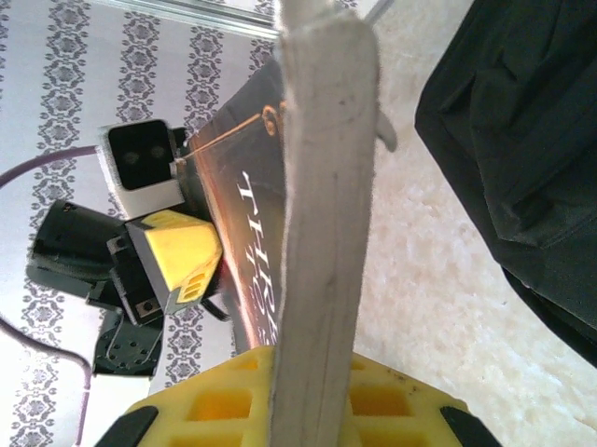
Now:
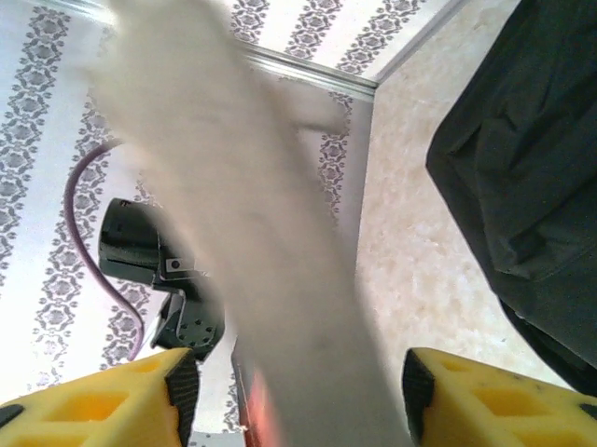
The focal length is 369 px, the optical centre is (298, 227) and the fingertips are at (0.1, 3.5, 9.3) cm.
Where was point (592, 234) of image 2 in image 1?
out of view
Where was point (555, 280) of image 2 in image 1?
[565, 246]
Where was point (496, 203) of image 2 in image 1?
[496, 165]
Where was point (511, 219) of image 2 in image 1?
[514, 182]
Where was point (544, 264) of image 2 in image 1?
[552, 228]
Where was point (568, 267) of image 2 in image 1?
[579, 232]
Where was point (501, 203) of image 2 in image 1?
[501, 164]
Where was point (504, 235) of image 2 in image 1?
[506, 200]
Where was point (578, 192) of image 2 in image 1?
[590, 147]
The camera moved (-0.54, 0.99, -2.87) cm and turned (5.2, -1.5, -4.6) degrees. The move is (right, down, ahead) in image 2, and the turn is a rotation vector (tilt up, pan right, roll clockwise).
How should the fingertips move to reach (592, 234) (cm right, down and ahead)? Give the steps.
Same point in image 1: out of view, so can't triangulate
Depth ≈ 23.4 cm
Right of the camera ≈ 19.0 cm
Down from the camera ≈ 0.4 cm
Offset = (right, down, depth) - fingertips = (19.0, 0.4, 23.4) - (0.1, 3.5, 9.3) = (18.9, -3.1, 14.1) cm
Would closing now pinch that exact spot? no
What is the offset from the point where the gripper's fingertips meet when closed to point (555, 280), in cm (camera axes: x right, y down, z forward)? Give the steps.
Same point in image 1: (565, 246)
Lens distortion: small
Corrected for the turn = (565, 246) rotated by (-5.2, 1.5, 4.6) degrees = (579, 303)
Disparity in x = 579 - 555 = 24 px
Pixels from centre = 579 - 298 = 281 px
Depth = (focal length * move right - pixels from centre * move ahead) / disparity = (369 * (-0.54) - 281 * (-2.87)) / 24 = (-199.26 - (-806.47)) / 24 = 607.21 / 24 = 25.3 cm
Right of the camera ≈ 17.9 cm
Down from the camera ≈ 3.7 cm
Offset = (right, down, depth) - fingertips = (17.9, 3.7, 25.3) - (0.1, 3.5, 9.3) = (17.8, 0.2, 16.0) cm
Would closing now pinch that exact spot? no
